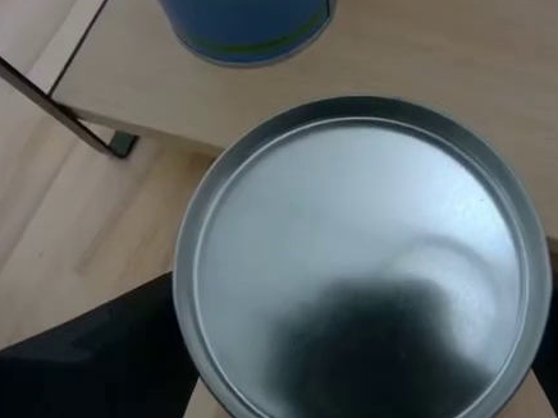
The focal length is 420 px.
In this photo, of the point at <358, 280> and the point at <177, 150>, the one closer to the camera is the point at <358, 280>.
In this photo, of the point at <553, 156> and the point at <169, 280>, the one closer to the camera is the point at <169, 280>.
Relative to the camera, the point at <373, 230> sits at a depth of 0.088 meters.
